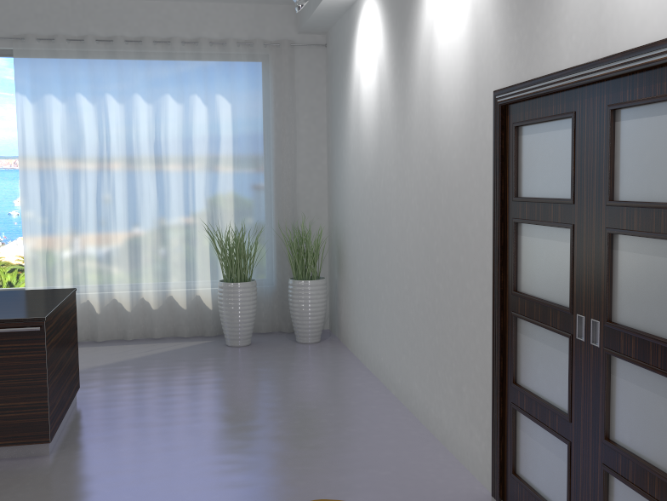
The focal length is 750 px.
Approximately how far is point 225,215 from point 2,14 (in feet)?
9.71

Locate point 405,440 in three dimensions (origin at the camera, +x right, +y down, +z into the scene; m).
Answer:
(0.45, 1.19, 4.74)

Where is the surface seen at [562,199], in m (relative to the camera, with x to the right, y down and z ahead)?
(0.95, -0.21, 3.11)

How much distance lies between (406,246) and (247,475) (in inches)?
77.0

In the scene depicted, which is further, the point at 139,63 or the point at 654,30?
the point at 139,63

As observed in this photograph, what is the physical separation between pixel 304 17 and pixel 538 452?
5337mm

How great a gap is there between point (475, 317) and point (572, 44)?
5.32 ft

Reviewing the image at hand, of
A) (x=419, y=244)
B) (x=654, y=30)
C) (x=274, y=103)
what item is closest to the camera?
(x=654, y=30)

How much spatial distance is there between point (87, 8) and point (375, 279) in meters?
4.15

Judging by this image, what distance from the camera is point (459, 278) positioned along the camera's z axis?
4.29 m

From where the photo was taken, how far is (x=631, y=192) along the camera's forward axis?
267 cm

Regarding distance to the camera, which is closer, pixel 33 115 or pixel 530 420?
pixel 530 420

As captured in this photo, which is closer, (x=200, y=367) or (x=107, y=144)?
(x=200, y=367)

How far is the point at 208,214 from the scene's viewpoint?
7.91 m

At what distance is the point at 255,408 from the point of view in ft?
17.9

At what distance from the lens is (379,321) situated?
6.16 metres

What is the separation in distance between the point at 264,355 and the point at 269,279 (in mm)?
1202

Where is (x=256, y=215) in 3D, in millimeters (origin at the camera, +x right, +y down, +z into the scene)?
(-821, -368, 8044)

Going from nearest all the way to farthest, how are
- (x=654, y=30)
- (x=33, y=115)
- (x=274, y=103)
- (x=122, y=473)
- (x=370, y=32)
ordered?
(x=654, y=30), (x=122, y=473), (x=370, y=32), (x=33, y=115), (x=274, y=103)

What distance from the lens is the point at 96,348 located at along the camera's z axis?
7.57m

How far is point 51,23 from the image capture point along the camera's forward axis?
24.8 feet

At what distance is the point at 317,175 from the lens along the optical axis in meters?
8.22

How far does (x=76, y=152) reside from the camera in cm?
765
